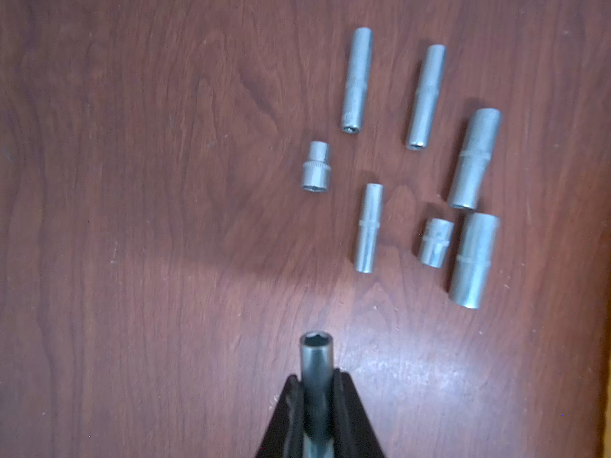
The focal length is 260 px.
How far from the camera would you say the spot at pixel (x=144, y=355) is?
I'd estimate 0.170 meters.
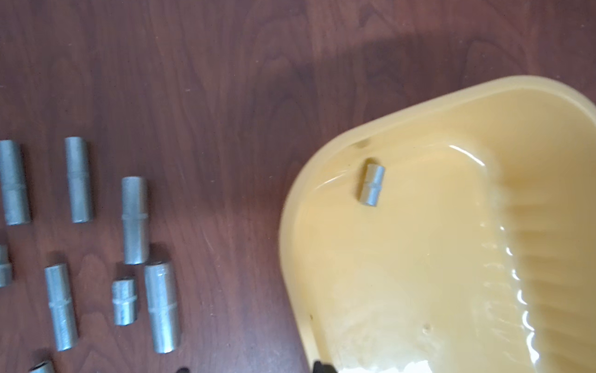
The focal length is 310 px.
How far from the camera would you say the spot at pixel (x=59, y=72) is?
I'd estimate 0.178 meters.
